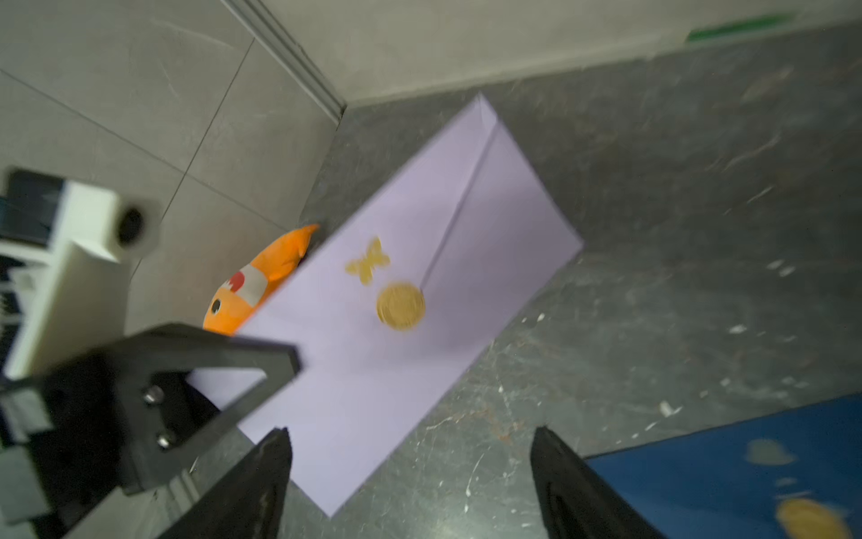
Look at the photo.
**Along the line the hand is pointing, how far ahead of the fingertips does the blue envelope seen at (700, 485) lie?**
6.6 cm

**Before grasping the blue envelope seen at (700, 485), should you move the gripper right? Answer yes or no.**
yes

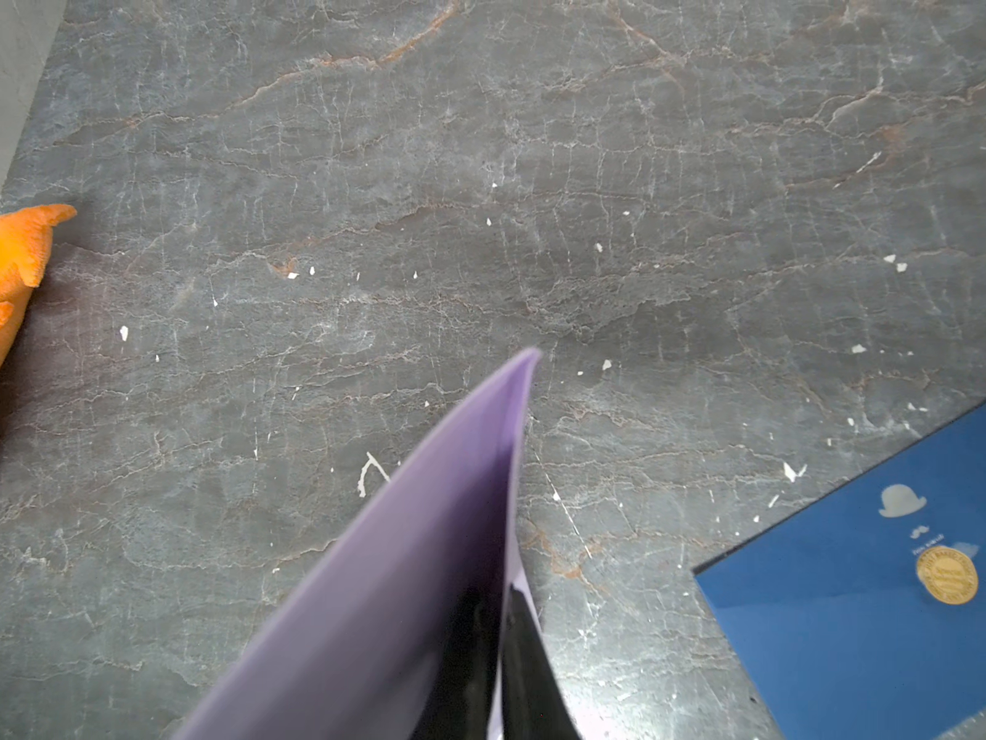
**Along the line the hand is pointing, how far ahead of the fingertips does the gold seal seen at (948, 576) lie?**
8.3 cm

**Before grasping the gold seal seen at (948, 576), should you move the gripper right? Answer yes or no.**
yes

